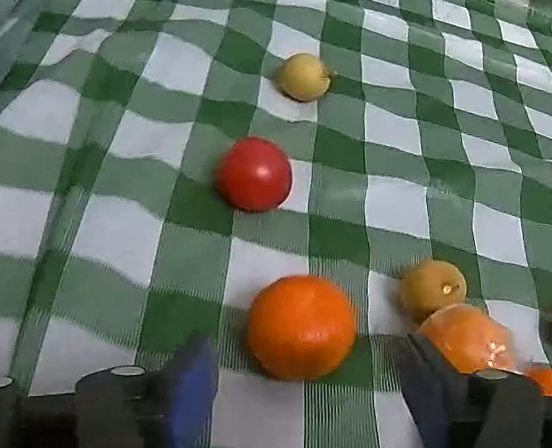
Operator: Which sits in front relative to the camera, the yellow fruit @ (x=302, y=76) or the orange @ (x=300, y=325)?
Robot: Pretty sure it's the orange.
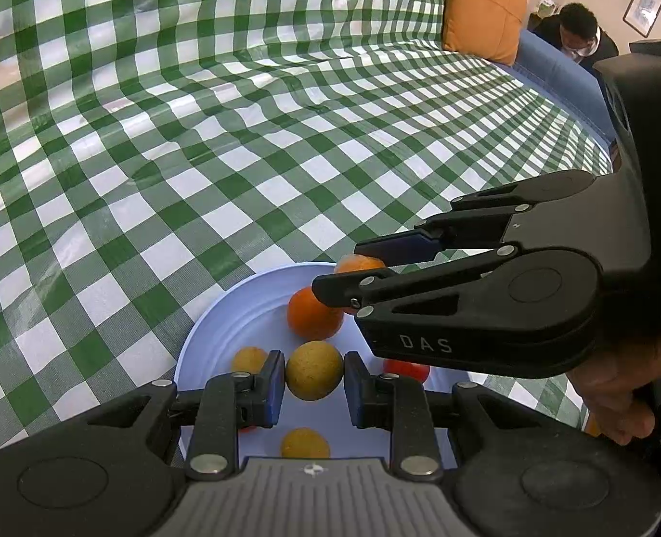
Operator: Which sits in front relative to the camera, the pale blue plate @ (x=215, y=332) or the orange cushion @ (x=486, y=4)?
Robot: Pretty sure it's the pale blue plate.
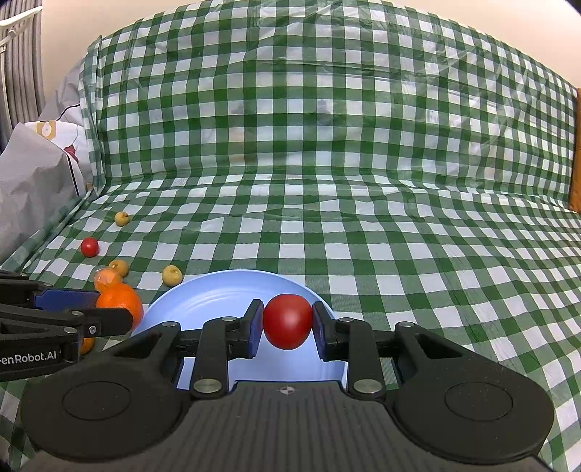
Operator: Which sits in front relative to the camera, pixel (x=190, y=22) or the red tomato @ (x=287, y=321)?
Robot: Pretty sure it's the red tomato @ (x=287, y=321).
